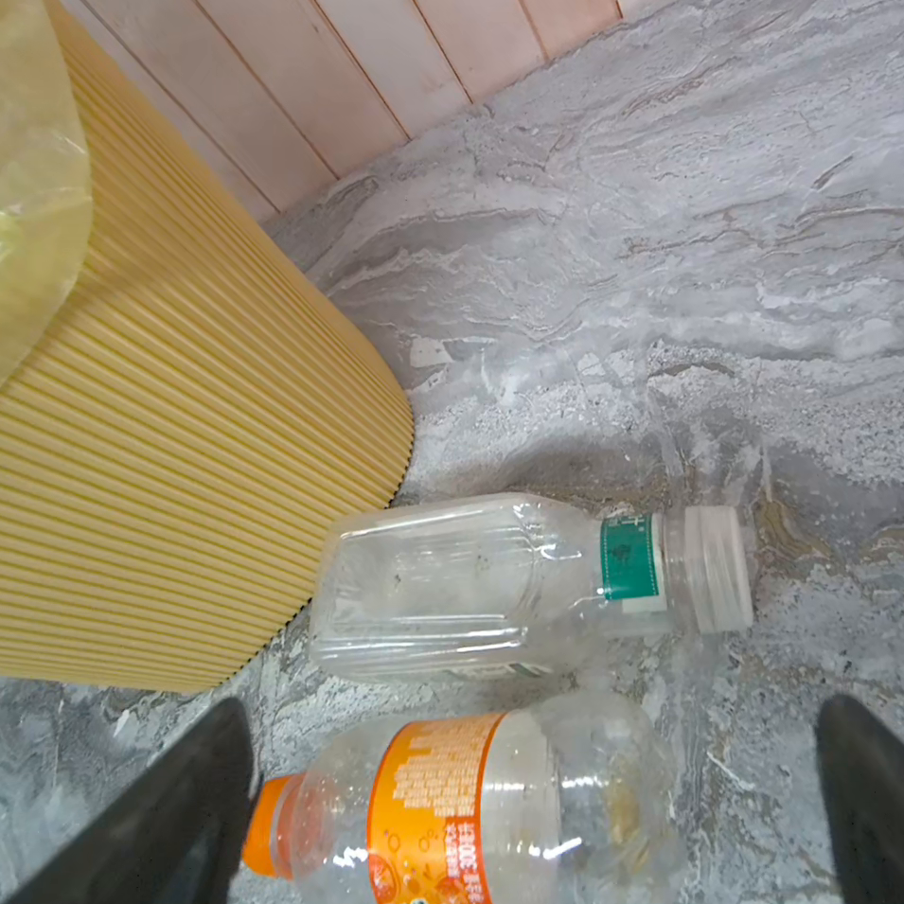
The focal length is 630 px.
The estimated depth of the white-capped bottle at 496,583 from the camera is 9.0 inches.
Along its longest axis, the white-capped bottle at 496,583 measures 6.5 inches.
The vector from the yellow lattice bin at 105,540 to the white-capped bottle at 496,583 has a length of 6.0 inches.
